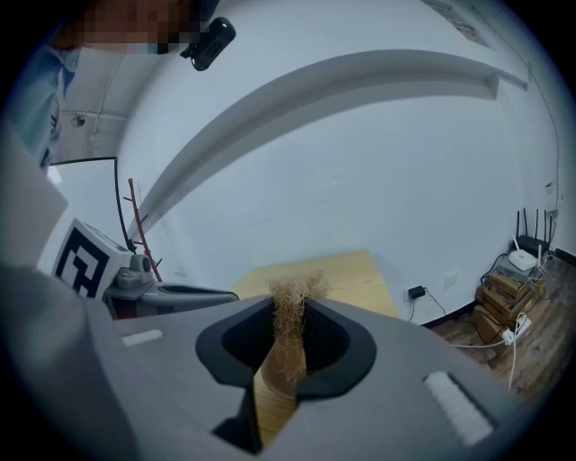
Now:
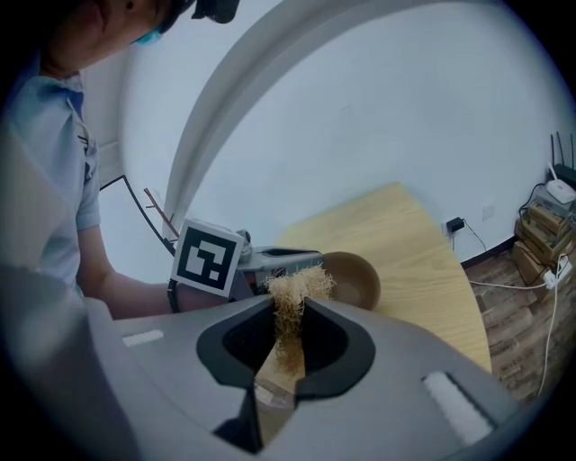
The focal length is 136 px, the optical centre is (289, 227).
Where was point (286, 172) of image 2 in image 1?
[268, 217]
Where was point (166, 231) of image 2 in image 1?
[133, 230]
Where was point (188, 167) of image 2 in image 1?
[178, 177]
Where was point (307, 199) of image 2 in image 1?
[281, 247]
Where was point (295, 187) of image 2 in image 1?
[272, 233]
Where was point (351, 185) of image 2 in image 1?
[324, 245]
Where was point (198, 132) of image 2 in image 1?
[199, 151]
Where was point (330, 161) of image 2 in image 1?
[310, 219]
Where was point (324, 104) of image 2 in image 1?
[318, 168]
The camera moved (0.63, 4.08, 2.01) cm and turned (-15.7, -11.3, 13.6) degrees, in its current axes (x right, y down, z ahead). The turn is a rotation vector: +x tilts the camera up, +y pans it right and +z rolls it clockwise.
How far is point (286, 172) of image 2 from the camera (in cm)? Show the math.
Match in image 1: (268, 217)
Lens distortion: small
Corrected for the turn = (268, 217) rotated by (15.7, 11.3, -13.6) degrees = (288, 181)
Parallax in y = 181 - 172 = 9 px, too small to triangulate
Depth ≈ 57.7 cm
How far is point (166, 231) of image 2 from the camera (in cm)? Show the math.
Match in image 1: (133, 230)
Lens distortion: too large to triangulate
Depth ≈ 136.6 cm
